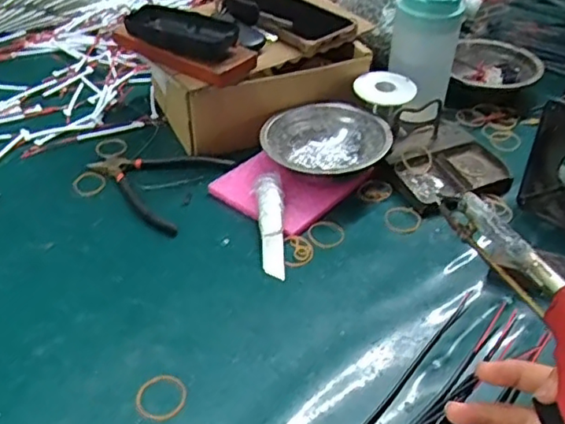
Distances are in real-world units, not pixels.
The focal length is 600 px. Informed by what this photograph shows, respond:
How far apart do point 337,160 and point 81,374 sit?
327mm

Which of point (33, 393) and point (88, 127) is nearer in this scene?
point (33, 393)

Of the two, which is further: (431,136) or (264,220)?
(431,136)

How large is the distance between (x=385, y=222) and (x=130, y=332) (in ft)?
0.842

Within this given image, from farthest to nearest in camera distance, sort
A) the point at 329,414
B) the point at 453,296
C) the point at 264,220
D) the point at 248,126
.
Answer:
1. the point at 248,126
2. the point at 264,220
3. the point at 453,296
4. the point at 329,414

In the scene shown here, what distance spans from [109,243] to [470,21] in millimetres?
697

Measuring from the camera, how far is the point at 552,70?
32.16 inches

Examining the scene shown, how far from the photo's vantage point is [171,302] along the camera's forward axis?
1.616ft

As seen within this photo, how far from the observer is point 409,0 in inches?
25.18

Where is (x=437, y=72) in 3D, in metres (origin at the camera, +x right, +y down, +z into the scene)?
(0.177, -0.158, 0.689)

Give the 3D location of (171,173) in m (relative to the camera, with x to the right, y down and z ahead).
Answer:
(-0.116, -0.040, 0.630)

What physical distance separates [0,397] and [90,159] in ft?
0.960

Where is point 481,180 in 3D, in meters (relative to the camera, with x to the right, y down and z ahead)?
(0.203, -0.033, 0.617)

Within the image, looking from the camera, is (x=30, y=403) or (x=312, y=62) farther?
(x=312, y=62)

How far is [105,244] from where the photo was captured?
0.549 m

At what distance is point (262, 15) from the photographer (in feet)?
2.159

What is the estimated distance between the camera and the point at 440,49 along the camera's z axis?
0.649m

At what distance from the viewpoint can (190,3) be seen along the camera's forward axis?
0.938 meters

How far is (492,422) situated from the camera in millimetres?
356

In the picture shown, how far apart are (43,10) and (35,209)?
0.455 metres

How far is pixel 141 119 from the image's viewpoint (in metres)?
0.712

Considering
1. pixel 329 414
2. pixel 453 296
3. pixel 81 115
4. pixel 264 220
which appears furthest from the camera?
pixel 81 115

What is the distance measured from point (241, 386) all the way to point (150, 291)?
12.0cm
